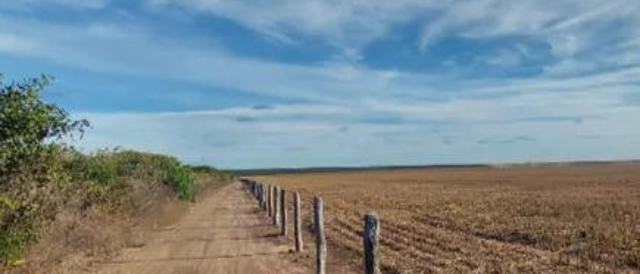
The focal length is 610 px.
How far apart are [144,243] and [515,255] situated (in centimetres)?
1078

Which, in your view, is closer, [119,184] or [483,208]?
[119,184]

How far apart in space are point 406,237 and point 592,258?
588 centimetres

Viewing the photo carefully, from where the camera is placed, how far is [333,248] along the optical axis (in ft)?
50.5

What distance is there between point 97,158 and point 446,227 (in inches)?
449

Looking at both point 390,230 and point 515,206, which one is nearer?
point 390,230

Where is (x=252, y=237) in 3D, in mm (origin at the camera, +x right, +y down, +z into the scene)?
(-1860, 2955, 18458)

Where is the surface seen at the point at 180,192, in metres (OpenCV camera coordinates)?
(-6.99, 2.92, 33.70)

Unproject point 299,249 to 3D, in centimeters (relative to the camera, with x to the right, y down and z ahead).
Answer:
(-42, 269, 1486)

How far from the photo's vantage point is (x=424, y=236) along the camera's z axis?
56.1 ft

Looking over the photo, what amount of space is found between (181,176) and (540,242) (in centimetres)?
2428

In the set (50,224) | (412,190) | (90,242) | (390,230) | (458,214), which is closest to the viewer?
(50,224)

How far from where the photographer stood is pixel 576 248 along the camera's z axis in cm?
1350

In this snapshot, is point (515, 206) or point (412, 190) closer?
point (515, 206)

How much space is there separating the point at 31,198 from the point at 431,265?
23.6ft

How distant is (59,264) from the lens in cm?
1215

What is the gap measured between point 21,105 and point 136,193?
444 inches

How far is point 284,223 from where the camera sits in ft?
64.2

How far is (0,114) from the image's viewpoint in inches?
474

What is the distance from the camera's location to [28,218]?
1103 cm

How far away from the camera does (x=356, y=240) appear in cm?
1656

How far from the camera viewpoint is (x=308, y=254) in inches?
571

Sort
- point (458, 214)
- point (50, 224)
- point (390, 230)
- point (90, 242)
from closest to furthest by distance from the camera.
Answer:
point (50, 224), point (90, 242), point (390, 230), point (458, 214)
